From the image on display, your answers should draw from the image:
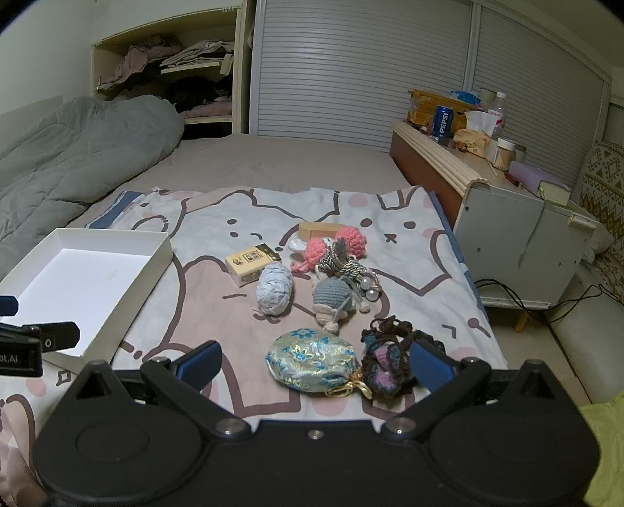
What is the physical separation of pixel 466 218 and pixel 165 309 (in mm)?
519

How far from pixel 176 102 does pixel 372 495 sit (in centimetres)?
156.1

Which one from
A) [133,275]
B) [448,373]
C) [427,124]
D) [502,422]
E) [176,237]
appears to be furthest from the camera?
[427,124]

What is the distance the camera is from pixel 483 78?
0.892m

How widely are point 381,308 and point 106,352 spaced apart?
0.368 metres

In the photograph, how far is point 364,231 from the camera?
21.15 inches

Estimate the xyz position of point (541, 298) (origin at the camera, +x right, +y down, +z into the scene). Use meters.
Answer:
(0.559, 0.067, 0.570)

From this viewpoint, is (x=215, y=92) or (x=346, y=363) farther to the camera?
(x=215, y=92)

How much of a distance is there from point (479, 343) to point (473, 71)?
1187mm

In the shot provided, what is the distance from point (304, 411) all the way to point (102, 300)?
34.6 cm

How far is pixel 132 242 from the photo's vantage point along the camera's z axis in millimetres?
443

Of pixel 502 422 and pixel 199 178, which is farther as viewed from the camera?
pixel 199 178

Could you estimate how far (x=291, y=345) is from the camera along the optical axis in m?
0.298

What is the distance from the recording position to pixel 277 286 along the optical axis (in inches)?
14.44

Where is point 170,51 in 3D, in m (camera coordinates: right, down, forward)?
(-0.766, -1.134, 1.030)

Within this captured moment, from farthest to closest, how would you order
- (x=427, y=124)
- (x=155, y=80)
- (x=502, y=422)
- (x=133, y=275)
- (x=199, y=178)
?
(x=155, y=80)
(x=427, y=124)
(x=199, y=178)
(x=133, y=275)
(x=502, y=422)

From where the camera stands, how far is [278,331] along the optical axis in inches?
13.85

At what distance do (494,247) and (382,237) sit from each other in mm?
234

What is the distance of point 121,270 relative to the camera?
419mm

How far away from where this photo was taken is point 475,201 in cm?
45.3

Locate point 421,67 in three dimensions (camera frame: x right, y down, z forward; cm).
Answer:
(42.6, -84.2, 92.7)

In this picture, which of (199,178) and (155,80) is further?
(155,80)

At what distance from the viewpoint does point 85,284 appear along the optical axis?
0.378 metres
